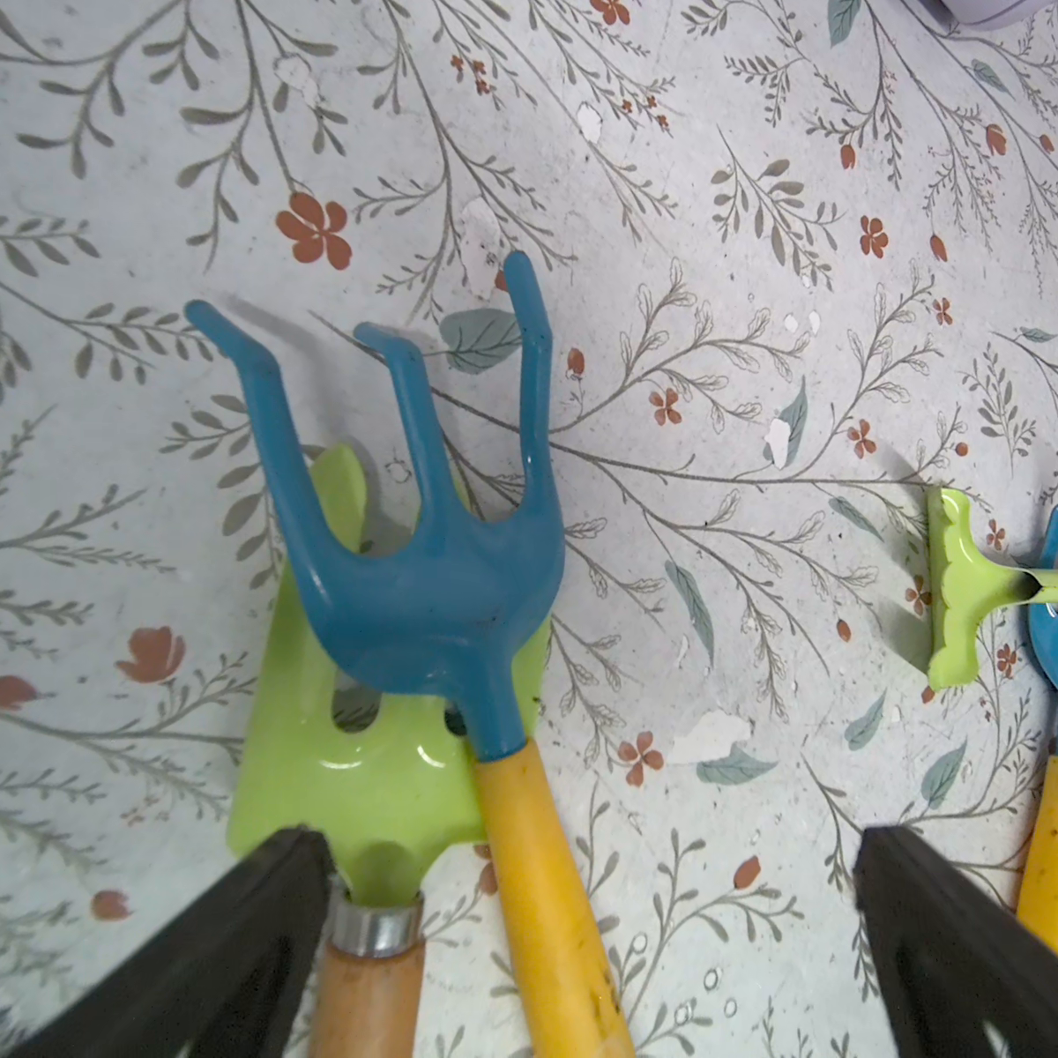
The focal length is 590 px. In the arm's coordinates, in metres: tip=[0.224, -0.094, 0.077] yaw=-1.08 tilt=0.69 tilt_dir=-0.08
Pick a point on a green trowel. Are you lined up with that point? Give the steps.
Green trowel: pixel (353, 761)
Where the gripper would land if lowered vertically: (521, 771)
Offset right in the image ≈ -0.036 m
Offset up in the image ≈ 0.005 m
Image right, in the arm's axes = (cos(yaw), sin(yaw)) = (cos(-1.08), sin(-1.08)) = (0.471, -0.882)
Image up, in the arm's axes = (-sin(yaw), cos(yaw)) = (0.882, 0.471)
Move = offset right · image right + offset up · image up = -0.036 · (0.471, -0.882) + 0.005 · (0.882, 0.471) = (-0.013, 0.034) m
Target = tip + move = (0.224, -0.094) + (-0.013, 0.034) = (0.211, -0.060) m
Length of the move = √((-0.013)² + 0.034²) = 0.036 m
Lined up (within 0.02 m)? 0.036 ≥ 0.02, so no
